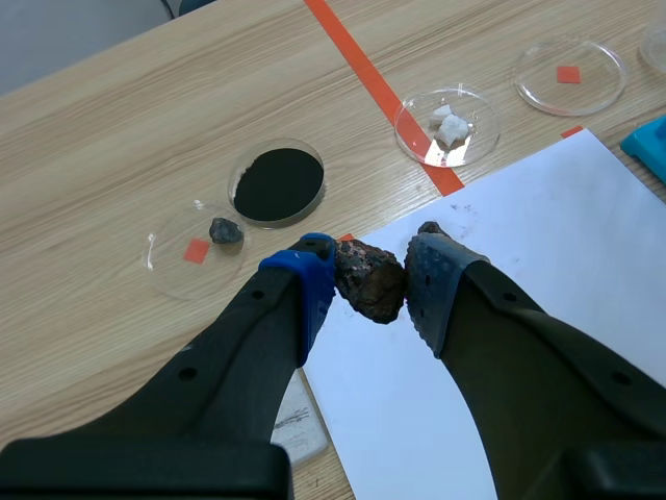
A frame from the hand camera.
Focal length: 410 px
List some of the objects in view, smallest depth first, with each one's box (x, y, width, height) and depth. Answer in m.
white paper sheet: [305, 131, 361, 369]; 0.311 m
dark gray rock: [209, 218, 35, 26]; 0.342 m
white rock: [435, 114, 34, 33]; 0.348 m
clear petri dish: [144, 200, 104, 99]; 0.353 m
white rock: [429, 105, 23, 22]; 0.360 m
clear petri dish: [514, 38, 113, 78]; 0.363 m
petri dish with black powder: [228, 139, 97, 89]; 0.366 m
clear petri dish: [394, 83, 107, 85]; 0.369 m

